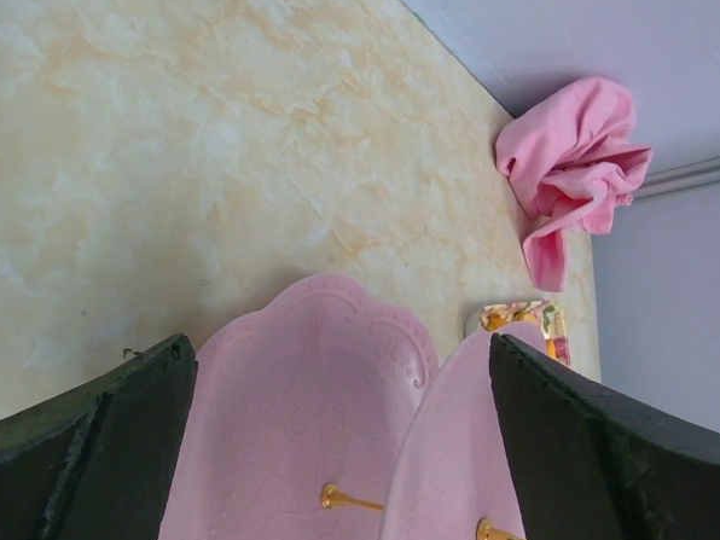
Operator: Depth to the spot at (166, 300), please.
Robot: About 254 mm.
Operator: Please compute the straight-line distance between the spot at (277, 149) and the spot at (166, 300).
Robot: About 126 mm.
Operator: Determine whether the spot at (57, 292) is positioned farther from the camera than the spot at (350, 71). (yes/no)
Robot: No.
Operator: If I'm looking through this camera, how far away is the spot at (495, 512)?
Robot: About 251 mm.
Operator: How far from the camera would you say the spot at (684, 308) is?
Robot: About 761 mm.
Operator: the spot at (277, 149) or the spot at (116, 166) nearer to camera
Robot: The spot at (116, 166).
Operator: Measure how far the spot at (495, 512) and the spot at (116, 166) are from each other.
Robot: About 247 mm.
